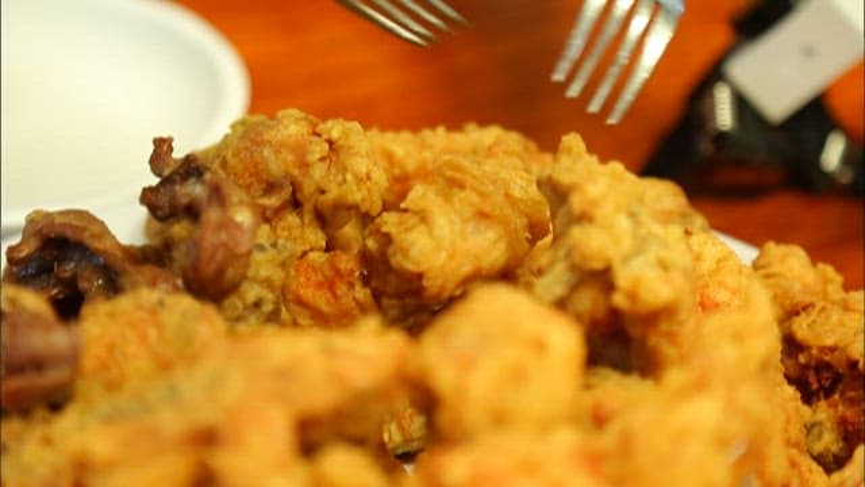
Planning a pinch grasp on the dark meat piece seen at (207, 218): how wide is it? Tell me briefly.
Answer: About 21 millimeters.
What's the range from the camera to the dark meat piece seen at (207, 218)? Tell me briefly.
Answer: About 454 millimeters.
